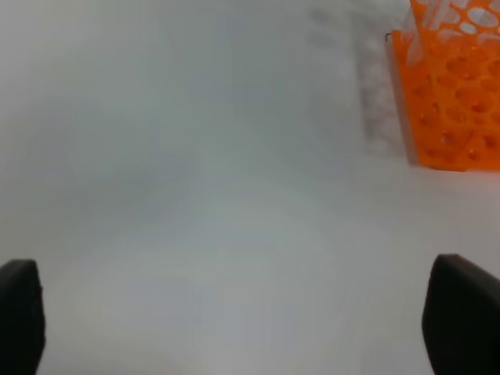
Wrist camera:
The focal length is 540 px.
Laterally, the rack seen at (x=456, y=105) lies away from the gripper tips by eighteen centimetres to the right.
